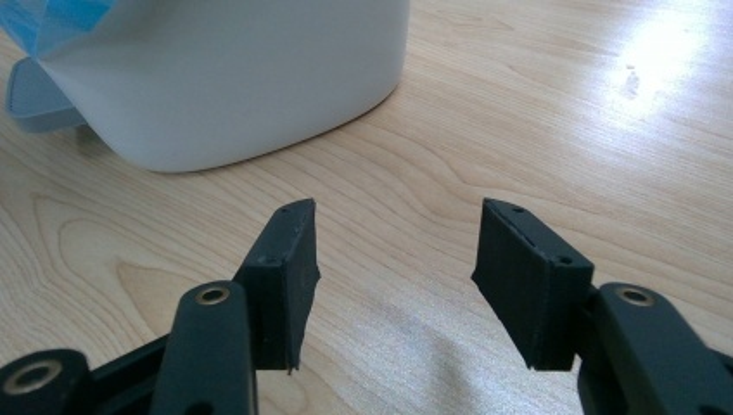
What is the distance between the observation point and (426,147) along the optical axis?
19.6 cm

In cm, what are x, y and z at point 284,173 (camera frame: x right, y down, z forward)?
(-4.1, -1.7, 18.9)

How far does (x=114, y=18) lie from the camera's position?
0.124 metres

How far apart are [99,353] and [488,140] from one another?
0.194 m

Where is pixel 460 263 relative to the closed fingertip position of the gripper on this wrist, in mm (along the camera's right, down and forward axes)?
(30, 16, 40)

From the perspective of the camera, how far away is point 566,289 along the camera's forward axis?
0.231 ft

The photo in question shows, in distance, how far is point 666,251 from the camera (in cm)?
15.3

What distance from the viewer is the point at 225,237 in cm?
16.5

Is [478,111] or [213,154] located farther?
[478,111]

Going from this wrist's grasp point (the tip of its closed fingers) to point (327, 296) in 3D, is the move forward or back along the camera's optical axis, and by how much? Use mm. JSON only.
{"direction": "forward", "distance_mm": 33}

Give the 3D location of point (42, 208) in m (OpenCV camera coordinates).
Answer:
(-0.156, 0.001, 0.180)

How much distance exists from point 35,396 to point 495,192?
167 mm

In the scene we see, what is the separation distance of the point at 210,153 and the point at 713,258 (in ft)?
0.728

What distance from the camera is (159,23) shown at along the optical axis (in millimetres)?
130

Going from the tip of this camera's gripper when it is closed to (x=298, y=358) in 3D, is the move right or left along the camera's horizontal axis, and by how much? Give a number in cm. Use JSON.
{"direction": "left", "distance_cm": 2.3}

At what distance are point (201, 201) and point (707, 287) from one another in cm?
21.5

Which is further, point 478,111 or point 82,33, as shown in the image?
point 478,111

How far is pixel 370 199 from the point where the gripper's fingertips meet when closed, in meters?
0.065

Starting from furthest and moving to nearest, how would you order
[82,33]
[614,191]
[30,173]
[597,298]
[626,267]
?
[30,173], [614,191], [626,267], [82,33], [597,298]

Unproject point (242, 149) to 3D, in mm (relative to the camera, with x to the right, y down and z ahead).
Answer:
(-61, -28, 186)

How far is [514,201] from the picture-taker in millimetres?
173

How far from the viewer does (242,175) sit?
0.189 m

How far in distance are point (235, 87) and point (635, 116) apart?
210 millimetres

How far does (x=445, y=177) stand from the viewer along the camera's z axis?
18.3cm

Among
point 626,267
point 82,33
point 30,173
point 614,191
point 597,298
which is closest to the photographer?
point 597,298

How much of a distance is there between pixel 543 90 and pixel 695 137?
0.260 ft

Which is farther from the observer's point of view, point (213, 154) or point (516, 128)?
point (516, 128)
